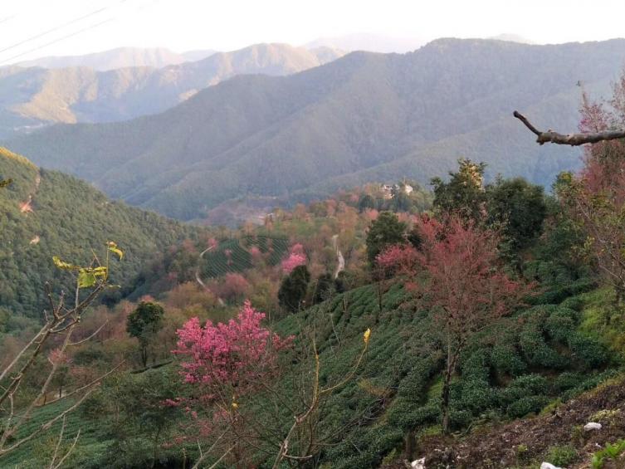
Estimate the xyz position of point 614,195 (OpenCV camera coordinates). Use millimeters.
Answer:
(7752, -998, 11398)

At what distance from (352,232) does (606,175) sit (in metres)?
55.5

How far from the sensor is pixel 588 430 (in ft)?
25.7

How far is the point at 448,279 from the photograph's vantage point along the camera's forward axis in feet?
39.8

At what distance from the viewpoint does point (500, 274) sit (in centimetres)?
1712

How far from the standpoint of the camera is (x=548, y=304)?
17084 millimetres

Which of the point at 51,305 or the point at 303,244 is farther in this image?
the point at 303,244

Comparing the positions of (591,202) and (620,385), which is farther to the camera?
(620,385)

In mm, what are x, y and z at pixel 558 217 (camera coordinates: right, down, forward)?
(11891, -799, 21503)

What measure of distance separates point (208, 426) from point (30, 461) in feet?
43.4

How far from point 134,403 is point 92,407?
5752 mm

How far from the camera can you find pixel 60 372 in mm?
33831

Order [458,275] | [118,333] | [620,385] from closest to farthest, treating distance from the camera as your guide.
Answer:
[620,385] < [458,275] < [118,333]

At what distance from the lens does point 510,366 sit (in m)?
13.5

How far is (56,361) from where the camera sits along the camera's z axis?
296 centimetres

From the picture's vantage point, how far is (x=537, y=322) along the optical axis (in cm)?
1504

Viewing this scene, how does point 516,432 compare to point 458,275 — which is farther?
point 458,275

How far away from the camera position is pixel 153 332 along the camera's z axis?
38.2 metres

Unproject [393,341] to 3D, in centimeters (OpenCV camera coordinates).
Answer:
(369, 491, 2035)

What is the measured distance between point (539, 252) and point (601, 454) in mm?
18033

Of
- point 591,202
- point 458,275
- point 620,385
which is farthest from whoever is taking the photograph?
point 458,275

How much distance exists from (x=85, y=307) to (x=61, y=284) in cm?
8396

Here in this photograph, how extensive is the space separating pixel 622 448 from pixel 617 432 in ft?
9.36
